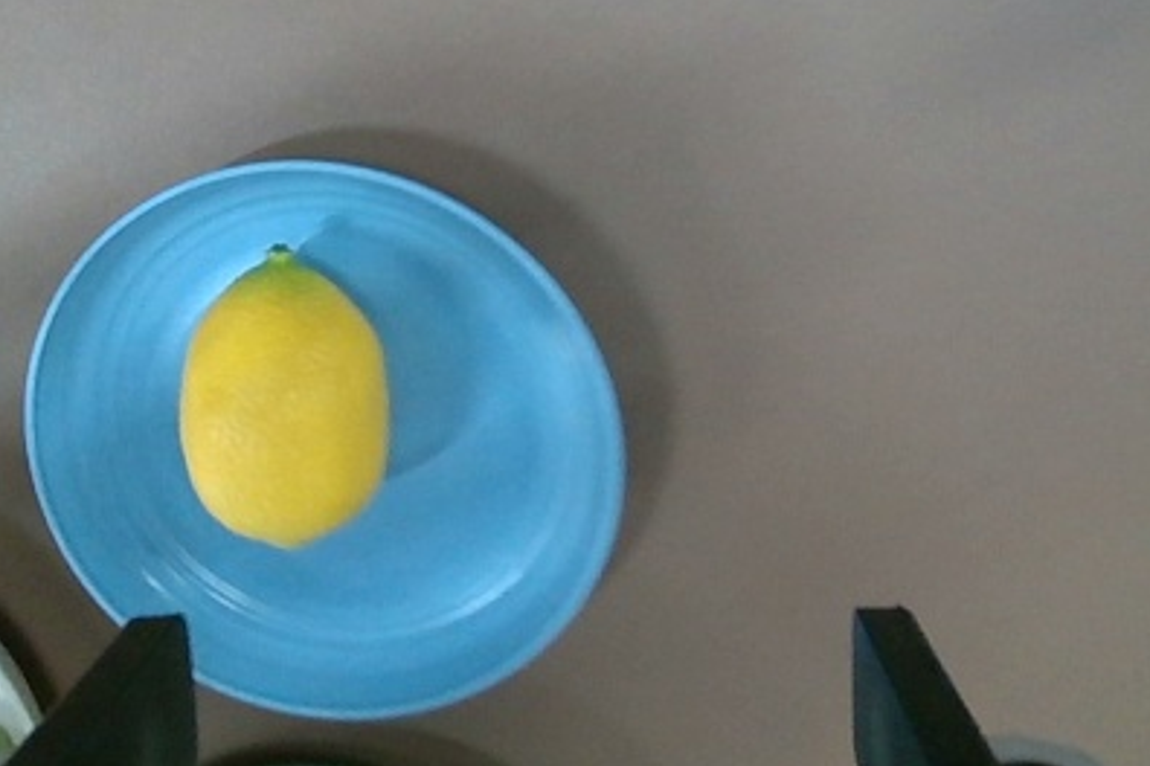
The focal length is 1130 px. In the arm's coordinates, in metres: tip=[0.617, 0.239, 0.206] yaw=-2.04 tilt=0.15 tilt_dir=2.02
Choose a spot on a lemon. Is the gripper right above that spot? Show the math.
Lemon: at (286, 367)
Going straight down, the gripper lands at: (619, 247)
Gap right in the image ~ -0.092 m
Gap up in the image ~ -0.020 m
Image right, in the arm's axes = (cos(yaw), sin(yaw)) = (cos(-2.04), sin(-2.04)) = (-0.452, -0.892)
Image up, in the arm's axes = (-sin(yaw), cos(yaw)) = (0.892, -0.452)
Move = gap right * image right + gap up * image up = -0.092 * (-0.452, -0.892) + (-0.020) * (0.892, -0.452) = (0.024, 0.091) m
Target = tip + move = (0.617, 0.239) + (0.024, 0.091) = (0.641, 0.330) m
Length of the move = sqrt(0.024**2 + 0.091**2) = 0.094 m
Lined up (within 0.02 m)? 0.094 >= 0.02, so no
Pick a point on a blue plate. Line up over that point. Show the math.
Blue plate: at (422, 604)
Going straight down, the gripper lands at: (619, 247)
Gap right in the image ~ -0.070 m
Gap up in the image ~ -0.127 m
Image right, in the arm's axes = (cos(yaw), sin(yaw)) = (cos(-2.04), sin(-2.04)) = (-0.452, -0.892)
Image up, in the arm's axes = (-sin(yaw), cos(yaw)) = (0.892, -0.452)
Move = gap right * image right + gap up * image up = -0.070 * (-0.452, -0.892) + (-0.127) * (0.892, -0.452) = (-0.082, 0.120) m
Target = tip + move = (0.617, 0.239) + (-0.082, 0.120) = (0.535, 0.359) m
Length of the move = sqrt((-0.082)**2 + 0.120**2) = 0.145 m
Lined up before moving (within 0.02 m)? 0.145 >= 0.02, so no
